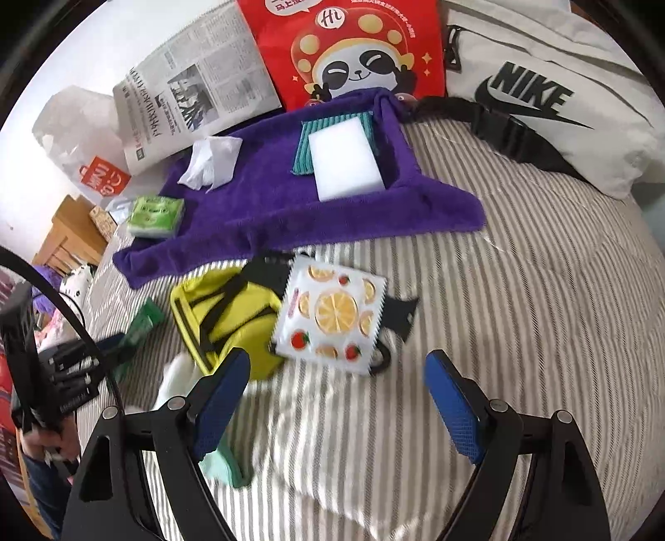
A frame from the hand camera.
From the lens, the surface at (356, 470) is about 12 centimetres away.
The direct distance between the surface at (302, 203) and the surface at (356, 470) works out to 22 centimetres.
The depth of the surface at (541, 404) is 11 centimetres.
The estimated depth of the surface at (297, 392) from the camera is 16 centimetres.
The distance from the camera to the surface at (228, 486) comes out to 13 centimetres.
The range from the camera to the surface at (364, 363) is 15 centimetres.
